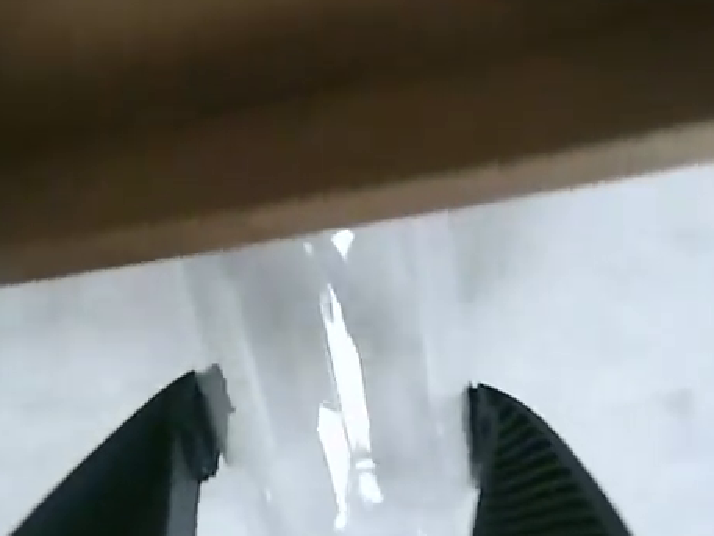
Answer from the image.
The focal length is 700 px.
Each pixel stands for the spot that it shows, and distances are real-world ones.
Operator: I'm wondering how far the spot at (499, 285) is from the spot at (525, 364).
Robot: My estimate is 2.1 centimetres.
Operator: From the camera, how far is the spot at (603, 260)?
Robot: About 14.3 centimetres from the camera.
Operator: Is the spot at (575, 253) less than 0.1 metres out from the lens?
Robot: no
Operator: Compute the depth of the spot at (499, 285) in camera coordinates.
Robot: Somewhere near 14.7 centimetres.
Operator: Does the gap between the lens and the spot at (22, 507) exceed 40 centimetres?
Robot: no
